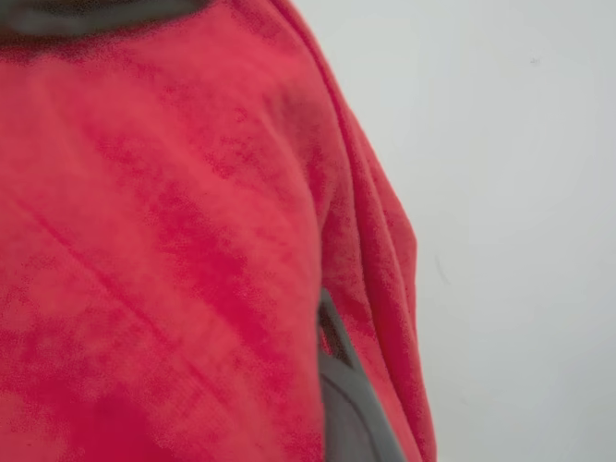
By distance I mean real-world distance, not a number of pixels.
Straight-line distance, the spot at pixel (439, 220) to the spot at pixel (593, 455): 33 centimetres.
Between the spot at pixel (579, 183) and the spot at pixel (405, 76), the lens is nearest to the spot at pixel (579, 183).
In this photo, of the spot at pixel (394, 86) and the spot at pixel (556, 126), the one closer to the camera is the spot at pixel (556, 126).
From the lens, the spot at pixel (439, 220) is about 56 centimetres away.
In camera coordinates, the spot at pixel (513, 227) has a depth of 51 centimetres.
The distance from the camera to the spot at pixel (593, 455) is 51 centimetres.
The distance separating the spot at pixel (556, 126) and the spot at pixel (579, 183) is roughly 6 centimetres.
